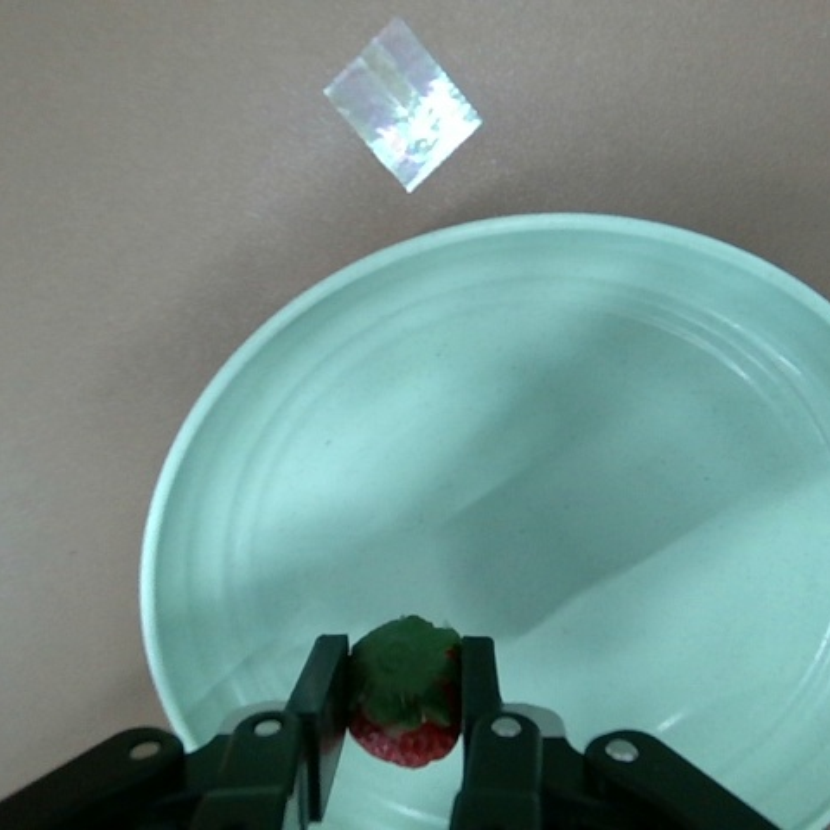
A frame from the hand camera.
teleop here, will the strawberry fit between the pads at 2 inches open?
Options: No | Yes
Yes

